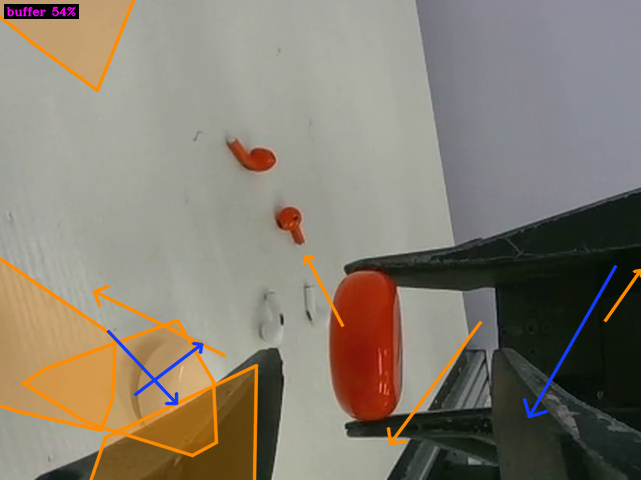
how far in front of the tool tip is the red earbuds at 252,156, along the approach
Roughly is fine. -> 0.20 meters
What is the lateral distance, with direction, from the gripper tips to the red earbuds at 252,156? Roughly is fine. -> left: 0.08 meters
